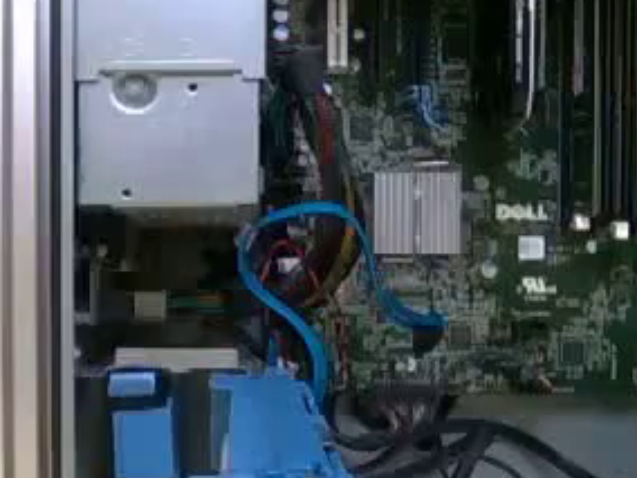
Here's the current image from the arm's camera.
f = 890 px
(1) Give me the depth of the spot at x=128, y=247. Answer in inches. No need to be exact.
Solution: 14 in.
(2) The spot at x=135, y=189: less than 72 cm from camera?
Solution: Yes.
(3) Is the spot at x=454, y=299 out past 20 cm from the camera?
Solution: Yes.
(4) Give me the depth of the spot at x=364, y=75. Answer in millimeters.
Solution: 460 mm.
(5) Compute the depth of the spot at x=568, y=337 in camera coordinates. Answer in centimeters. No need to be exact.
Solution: 47 cm.
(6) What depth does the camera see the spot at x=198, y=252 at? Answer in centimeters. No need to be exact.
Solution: 43 cm.
